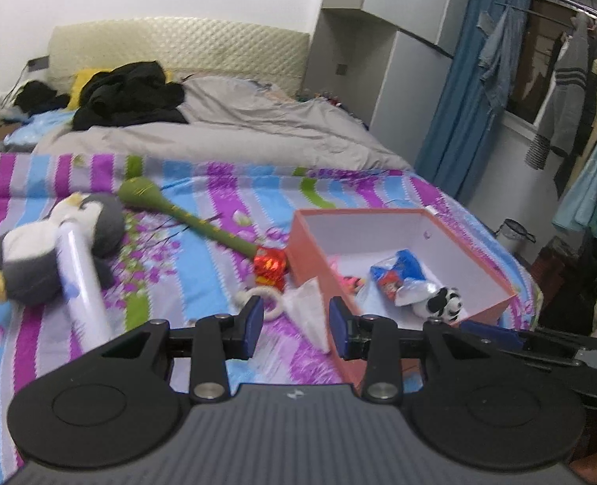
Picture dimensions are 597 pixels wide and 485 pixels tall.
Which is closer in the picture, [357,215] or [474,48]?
[357,215]

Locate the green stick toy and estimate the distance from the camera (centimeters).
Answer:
(187, 218), 59.1 centimeters

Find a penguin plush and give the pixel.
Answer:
(34, 255)

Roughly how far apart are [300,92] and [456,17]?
1541 mm

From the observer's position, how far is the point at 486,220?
220.0 centimetres

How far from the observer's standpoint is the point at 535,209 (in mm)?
1775

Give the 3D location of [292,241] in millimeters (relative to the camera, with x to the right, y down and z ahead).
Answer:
(-11, -1, 542)

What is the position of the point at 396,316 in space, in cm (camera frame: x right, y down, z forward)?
(18.1, 13.6, 51.1)

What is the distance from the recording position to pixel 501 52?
3.406 feet

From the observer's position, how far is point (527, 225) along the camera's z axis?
1.85 m

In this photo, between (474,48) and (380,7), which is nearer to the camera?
(380,7)

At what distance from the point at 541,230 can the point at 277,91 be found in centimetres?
217.9

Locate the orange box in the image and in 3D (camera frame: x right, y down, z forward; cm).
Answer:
(494,281), at (37.9, 7.7, 47.6)

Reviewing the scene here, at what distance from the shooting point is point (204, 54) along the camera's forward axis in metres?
1.57

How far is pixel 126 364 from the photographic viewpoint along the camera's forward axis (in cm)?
6.1

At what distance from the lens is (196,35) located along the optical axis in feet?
4.86

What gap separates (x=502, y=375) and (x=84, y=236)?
0.52 m

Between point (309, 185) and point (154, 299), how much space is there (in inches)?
21.44

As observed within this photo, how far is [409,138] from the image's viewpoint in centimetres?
231.7

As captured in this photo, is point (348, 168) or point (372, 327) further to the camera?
point (348, 168)
